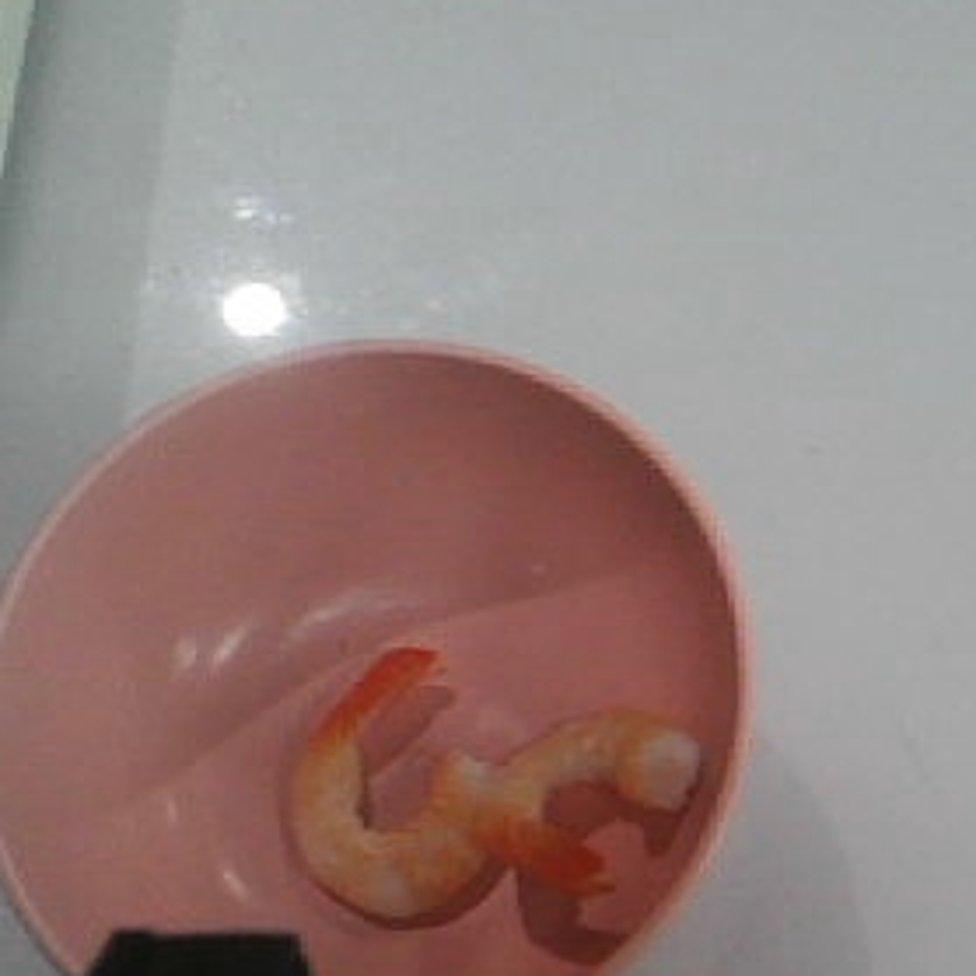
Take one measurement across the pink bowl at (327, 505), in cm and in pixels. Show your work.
True size: about 13.4 cm
Edge pixels: (24, 560), (713, 832)
Size in the image = sqrt((713 - 24)^2 + (832 - 560)^2) = 741 px
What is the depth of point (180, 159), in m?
0.41
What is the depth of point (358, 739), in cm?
35.2
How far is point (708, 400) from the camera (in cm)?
39.1
